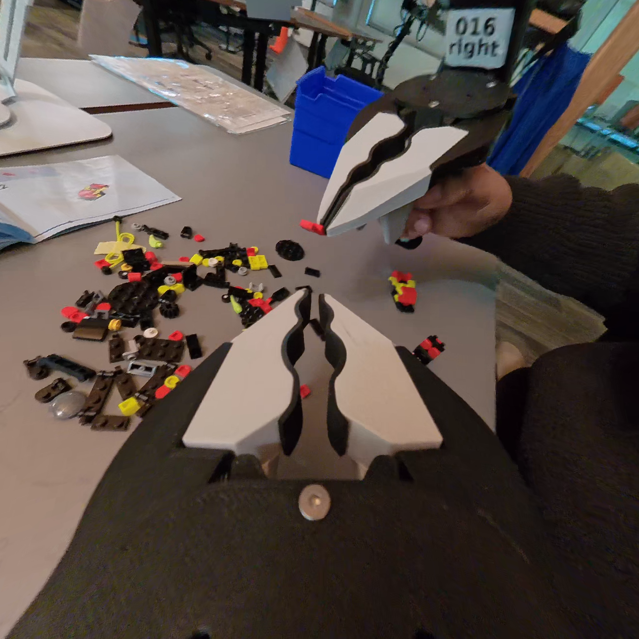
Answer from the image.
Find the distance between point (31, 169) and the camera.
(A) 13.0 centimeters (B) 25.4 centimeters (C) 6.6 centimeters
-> B
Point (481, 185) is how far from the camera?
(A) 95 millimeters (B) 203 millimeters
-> B
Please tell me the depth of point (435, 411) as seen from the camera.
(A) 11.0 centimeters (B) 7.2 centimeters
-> B
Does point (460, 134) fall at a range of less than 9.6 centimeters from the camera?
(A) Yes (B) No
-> B
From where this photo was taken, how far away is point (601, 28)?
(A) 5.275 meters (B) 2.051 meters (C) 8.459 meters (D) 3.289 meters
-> D
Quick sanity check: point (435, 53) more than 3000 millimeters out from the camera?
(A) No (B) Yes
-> B
